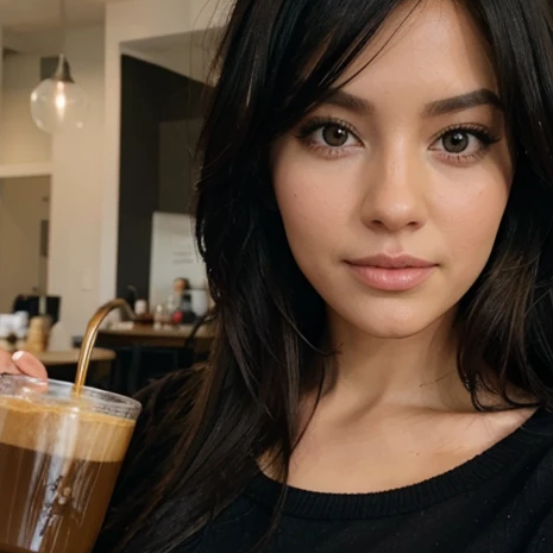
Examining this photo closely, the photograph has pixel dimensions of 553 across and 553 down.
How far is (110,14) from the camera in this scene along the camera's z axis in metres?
5.84

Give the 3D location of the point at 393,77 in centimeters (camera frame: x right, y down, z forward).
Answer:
(10, -18, 72)

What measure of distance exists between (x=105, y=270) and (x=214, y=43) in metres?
4.97

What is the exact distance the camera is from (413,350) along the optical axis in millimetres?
890

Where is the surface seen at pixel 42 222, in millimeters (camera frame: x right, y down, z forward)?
(-2177, -493, 7662)

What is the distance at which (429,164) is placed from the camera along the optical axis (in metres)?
0.73

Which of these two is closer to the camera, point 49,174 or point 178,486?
point 178,486

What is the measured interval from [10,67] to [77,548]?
716 centimetres

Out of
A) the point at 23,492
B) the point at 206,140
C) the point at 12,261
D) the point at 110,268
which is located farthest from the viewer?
the point at 12,261

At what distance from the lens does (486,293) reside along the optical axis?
85 cm

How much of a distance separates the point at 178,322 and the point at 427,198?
477 cm

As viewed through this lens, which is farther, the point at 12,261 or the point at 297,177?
the point at 12,261

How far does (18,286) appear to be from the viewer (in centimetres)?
749

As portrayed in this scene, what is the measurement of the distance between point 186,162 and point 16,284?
2.40m

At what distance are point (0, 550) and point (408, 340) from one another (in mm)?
461

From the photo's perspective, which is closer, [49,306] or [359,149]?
[359,149]

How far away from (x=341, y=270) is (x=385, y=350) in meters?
0.18

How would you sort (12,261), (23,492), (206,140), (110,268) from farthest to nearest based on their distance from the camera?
1. (12,261)
2. (110,268)
3. (206,140)
4. (23,492)

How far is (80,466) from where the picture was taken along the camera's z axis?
72 cm

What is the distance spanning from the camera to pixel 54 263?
6302 millimetres

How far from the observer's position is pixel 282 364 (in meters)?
0.96

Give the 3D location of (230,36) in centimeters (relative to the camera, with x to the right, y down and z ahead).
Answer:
(-5, -24, 82)

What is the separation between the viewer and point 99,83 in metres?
6.62
